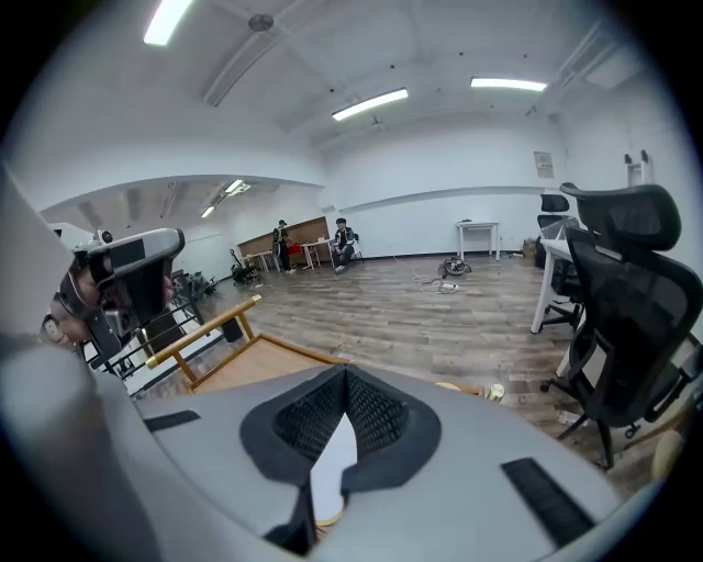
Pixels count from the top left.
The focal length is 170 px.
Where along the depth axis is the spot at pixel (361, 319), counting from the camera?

Around 1.81 m.

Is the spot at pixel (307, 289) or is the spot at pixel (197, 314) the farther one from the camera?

The spot at pixel (307, 289).

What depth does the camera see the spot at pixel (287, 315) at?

Around 2.26 m.

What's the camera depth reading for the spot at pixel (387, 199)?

Around 3.64 m.

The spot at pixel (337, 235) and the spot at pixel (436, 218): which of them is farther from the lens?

The spot at pixel (337, 235).

